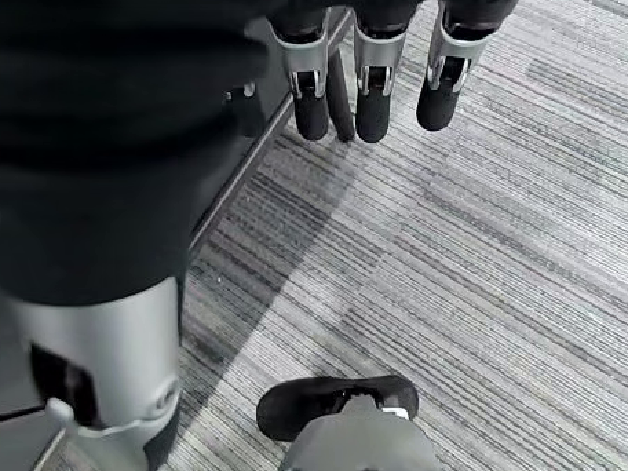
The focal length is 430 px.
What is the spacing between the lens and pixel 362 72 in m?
0.17

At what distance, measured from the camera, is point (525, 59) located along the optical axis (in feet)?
1.90

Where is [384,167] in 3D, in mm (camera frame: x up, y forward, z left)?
(93, 587, -97)

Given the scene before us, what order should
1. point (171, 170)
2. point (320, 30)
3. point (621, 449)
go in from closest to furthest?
point (171, 170) → point (320, 30) → point (621, 449)

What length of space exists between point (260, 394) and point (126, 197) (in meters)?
0.53

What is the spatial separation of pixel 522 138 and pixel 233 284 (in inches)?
16.84

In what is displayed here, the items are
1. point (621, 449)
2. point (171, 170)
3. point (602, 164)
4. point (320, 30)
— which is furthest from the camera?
point (602, 164)

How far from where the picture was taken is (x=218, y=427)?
0.55 metres

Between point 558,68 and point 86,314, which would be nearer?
point 86,314

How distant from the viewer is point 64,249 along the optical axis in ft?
0.20

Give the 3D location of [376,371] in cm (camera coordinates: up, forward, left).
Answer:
(-16.6, 52.8, -7.7)

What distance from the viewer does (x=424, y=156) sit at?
0.58 meters

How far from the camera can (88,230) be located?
0.203 feet

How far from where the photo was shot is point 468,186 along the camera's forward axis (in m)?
0.56

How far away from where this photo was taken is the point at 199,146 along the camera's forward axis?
66 mm

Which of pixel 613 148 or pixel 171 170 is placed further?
pixel 613 148

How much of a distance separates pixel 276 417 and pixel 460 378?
0.725ft

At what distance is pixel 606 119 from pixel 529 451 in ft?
1.37

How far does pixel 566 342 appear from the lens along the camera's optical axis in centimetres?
49.5

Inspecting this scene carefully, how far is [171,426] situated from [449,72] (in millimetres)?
130

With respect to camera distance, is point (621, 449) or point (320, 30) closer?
point (320, 30)

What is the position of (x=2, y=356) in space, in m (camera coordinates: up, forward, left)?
(-0.064, 0.236, 0.164)
